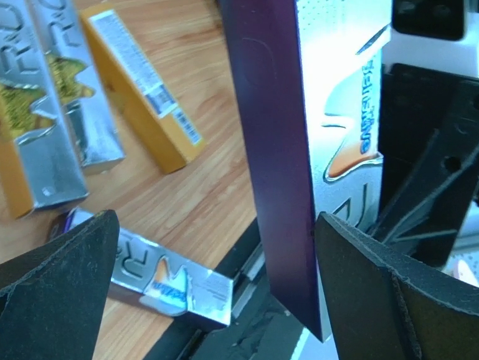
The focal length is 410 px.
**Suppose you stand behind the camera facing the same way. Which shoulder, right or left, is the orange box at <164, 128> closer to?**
Left

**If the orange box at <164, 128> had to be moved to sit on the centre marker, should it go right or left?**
Right

